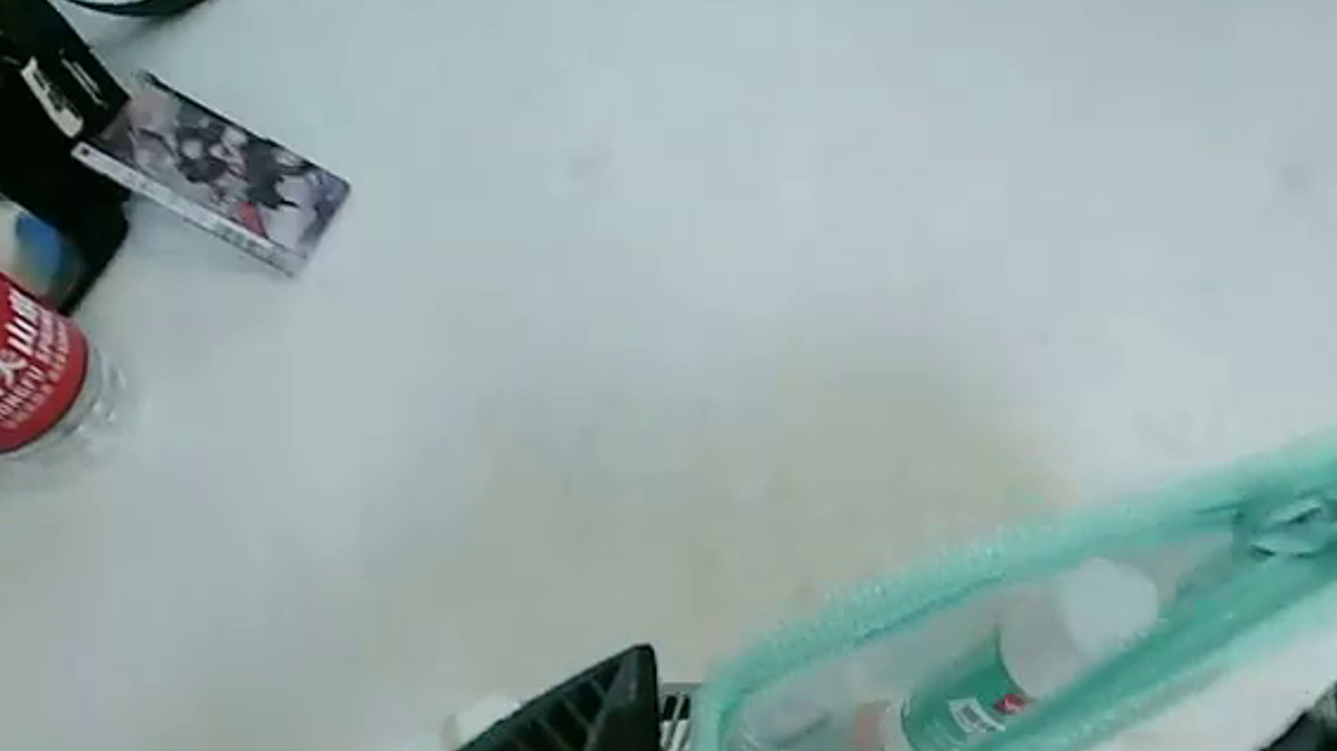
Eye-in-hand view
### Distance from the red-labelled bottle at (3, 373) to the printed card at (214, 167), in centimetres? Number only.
12.5

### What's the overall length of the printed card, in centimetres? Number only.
9.9

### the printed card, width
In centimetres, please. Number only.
4.8

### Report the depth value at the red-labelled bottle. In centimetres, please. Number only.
38.6

